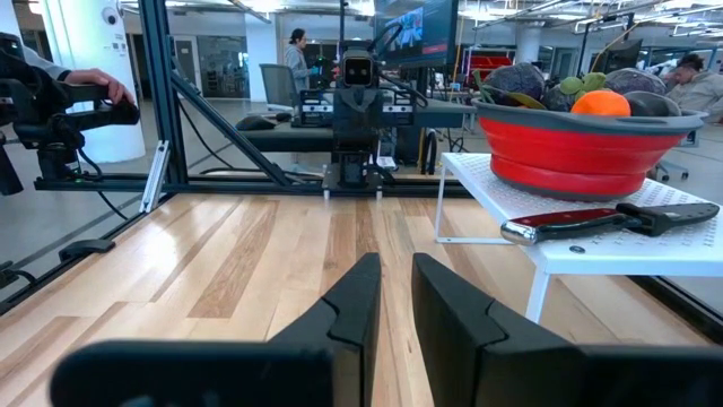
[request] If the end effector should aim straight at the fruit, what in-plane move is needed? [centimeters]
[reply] 17.9 centimetres right, then 3.2 centimetres up
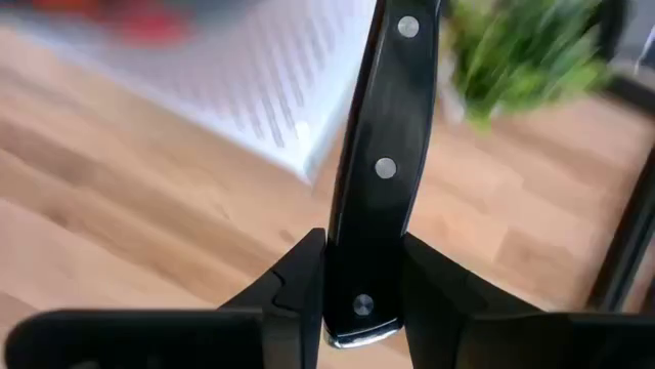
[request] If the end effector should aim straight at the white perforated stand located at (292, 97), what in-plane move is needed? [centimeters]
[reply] 3.7 centimetres left, then 3.1 centimetres up
